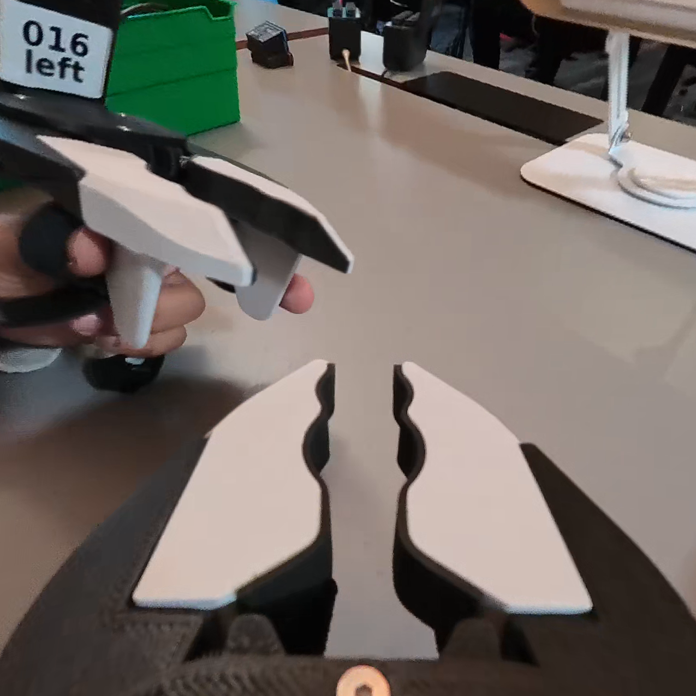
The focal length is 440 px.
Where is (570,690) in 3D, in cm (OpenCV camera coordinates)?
(2.6, 4.0, 4.6)

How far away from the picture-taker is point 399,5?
1.98 m

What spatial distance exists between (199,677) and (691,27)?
16.24 inches

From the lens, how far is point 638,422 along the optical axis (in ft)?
0.73

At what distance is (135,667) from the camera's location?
0.175 feet

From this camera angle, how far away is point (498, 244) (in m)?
0.35

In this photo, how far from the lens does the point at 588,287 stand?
1.014 ft

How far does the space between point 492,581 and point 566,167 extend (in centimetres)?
47.3

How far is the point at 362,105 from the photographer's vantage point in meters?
0.57

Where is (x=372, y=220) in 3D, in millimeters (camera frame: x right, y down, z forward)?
(22, -102, 377)

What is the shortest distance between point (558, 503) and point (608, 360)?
0.709 feet

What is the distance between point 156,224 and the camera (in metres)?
0.13

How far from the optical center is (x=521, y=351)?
0.866ft

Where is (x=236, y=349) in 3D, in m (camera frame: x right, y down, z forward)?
(-0.065, 0.003, 0.267)

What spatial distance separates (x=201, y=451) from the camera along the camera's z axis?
0.09 m
